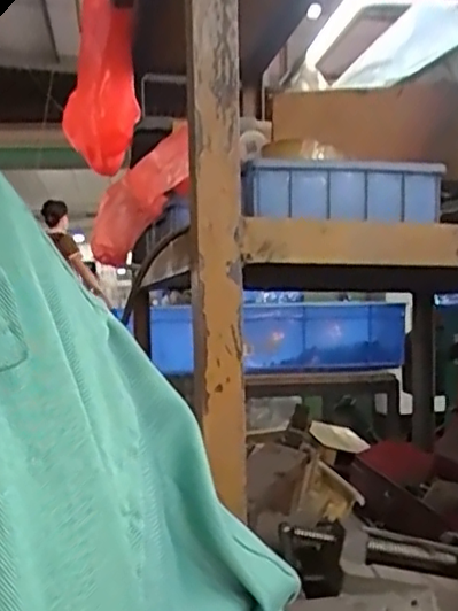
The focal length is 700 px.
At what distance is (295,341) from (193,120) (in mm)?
1136

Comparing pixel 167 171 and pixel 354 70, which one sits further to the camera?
pixel 354 70

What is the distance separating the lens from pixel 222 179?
44.4 cm

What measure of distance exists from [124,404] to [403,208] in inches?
11.99

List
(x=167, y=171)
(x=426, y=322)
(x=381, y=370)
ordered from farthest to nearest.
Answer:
(x=381, y=370) > (x=426, y=322) > (x=167, y=171)

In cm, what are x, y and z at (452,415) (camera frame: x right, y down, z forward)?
(45.0, 22.0, 138.9)

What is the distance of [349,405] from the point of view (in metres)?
2.724

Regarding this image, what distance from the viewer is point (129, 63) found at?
0.981 metres

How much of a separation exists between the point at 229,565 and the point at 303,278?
2.663 ft

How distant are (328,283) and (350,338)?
55.5 centimetres

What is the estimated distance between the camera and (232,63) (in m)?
0.446

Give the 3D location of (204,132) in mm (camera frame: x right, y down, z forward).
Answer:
(-15, -105, 445)

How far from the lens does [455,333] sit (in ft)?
4.439

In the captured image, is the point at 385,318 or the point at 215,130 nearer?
the point at 215,130

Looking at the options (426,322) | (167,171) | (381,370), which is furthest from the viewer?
(381,370)

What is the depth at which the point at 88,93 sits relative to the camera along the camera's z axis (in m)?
0.977

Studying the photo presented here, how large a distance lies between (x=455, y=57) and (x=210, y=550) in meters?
0.403

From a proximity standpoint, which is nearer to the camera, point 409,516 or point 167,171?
point 167,171

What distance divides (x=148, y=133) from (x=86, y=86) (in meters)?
0.112

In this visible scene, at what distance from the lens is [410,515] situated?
94.0 cm

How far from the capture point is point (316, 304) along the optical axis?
1497 mm

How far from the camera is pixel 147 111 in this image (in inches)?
36.68

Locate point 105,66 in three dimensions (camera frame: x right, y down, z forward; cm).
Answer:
(-16.4, -31.5, 97.6)
